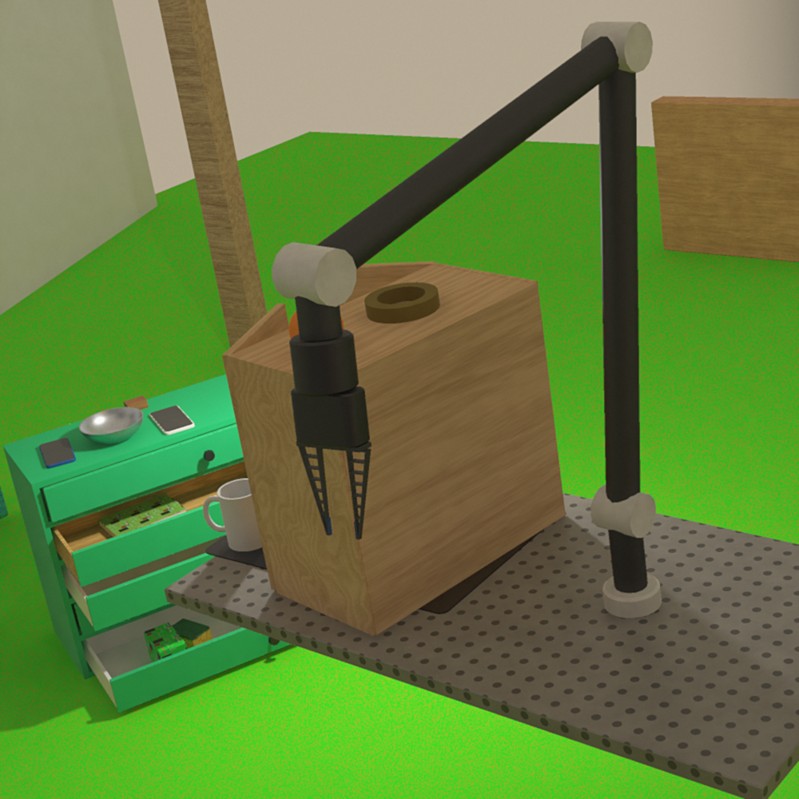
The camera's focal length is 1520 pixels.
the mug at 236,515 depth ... 2.54m
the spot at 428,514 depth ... 2.28m
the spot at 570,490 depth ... 4.15m
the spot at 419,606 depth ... 2.31m
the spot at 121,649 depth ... 3.69m
